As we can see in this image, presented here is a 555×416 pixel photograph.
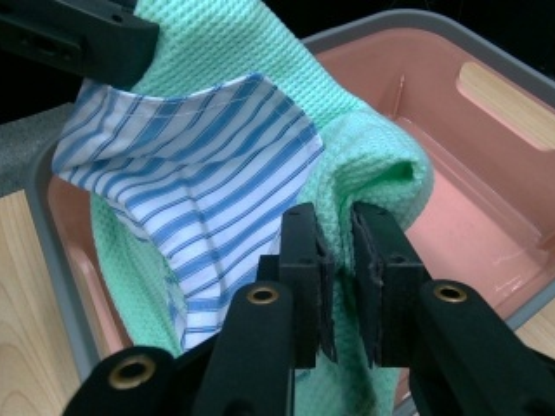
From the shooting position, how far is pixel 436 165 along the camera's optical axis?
283mm

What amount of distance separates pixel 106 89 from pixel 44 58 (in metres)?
0.019

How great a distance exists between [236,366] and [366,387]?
1.81 inches

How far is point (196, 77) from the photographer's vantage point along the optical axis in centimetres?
12.8

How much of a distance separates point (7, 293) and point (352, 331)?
0.246 m

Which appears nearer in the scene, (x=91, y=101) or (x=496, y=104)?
(x=91, y=101)

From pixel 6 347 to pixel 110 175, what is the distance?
6.03 inches

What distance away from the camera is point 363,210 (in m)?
0.094

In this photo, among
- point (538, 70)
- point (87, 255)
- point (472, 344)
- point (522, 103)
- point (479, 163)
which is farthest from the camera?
point (538, 70)

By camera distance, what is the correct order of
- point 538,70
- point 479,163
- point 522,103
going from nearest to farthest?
point 522,103 → point 479,163 → point 538,70

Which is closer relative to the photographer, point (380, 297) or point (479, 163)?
point (380, 297)

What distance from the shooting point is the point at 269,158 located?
0.419ft

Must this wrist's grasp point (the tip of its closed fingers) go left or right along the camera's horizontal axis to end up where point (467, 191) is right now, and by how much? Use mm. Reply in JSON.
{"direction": "right", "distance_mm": 123}

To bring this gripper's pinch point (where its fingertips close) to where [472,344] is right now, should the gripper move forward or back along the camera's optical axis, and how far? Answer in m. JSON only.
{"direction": "back", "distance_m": 0.059}

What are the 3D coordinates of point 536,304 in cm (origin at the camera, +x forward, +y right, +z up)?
(13.2, 9.5, -3.6)

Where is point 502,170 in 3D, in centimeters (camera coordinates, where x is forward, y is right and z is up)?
(25.2, 15.7, 2.6)

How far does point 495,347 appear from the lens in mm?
52

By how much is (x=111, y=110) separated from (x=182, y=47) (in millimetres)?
37

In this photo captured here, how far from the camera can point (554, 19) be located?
1141mm

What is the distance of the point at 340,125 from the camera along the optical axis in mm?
117

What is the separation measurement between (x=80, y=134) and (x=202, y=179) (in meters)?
0.048

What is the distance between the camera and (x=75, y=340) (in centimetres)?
13.4

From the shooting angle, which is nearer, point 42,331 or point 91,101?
point 91,101

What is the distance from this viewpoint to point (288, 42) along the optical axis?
123 millimetres

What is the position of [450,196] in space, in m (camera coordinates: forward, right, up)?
(0.266, 0.126, 0.008)

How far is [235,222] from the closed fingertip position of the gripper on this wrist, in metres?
0.033

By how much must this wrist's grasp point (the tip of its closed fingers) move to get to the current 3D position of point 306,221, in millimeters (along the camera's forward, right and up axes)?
(-21, -10, 3)
